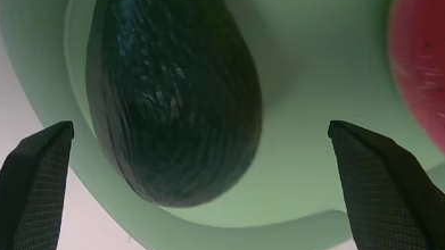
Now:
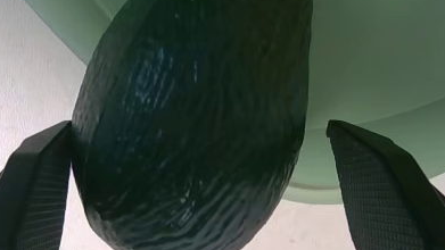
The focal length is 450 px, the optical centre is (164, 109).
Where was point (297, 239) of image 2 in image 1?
out of view
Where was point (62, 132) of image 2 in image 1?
on the gripper
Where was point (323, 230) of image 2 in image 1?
out of view
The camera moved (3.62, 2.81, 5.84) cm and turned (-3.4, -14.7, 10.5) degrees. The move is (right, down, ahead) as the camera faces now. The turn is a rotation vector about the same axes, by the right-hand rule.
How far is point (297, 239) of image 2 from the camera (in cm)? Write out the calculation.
In image 1: out of view, so can't triangulate
Estimated depth ≈ 17.2 cm
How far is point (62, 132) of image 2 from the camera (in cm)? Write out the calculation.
In image 1: it moves with the camera, so can't triangulate
Estimated depth ≈ 11.4 cm
